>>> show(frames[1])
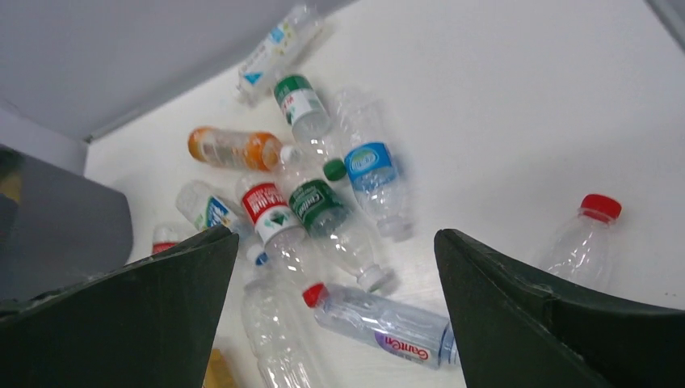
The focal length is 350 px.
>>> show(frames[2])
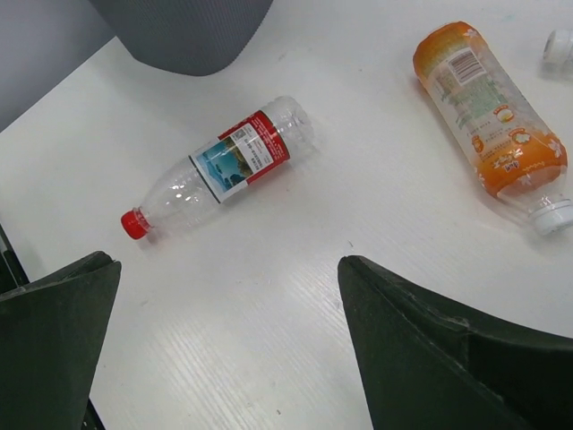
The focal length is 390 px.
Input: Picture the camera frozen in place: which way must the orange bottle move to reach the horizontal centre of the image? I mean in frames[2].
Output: left
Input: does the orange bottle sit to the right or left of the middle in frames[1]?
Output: left
